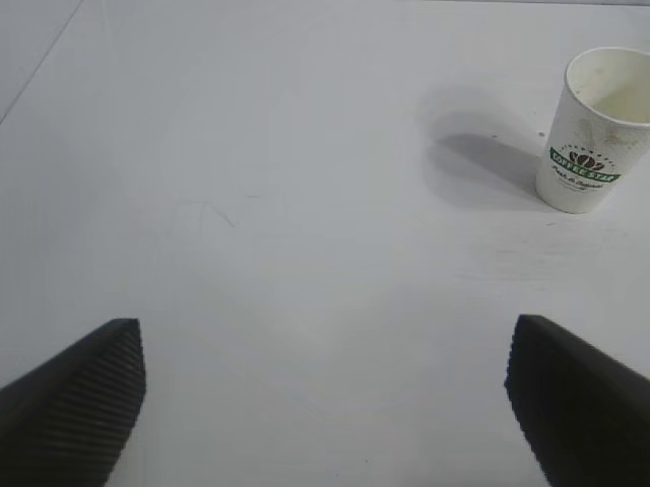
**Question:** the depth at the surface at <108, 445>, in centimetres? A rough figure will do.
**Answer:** Approximately 11 cm.

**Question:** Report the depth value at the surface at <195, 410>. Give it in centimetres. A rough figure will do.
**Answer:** Depth: 36 cm.

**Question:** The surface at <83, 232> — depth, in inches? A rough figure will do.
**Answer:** The surface at <83, 232> sits about 18 in away.

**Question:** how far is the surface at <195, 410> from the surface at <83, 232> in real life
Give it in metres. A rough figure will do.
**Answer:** Estimated: 0.19 m.

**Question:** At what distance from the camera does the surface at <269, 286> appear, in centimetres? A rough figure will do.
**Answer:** About 42 cm.

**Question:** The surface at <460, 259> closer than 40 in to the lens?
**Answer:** Yes.

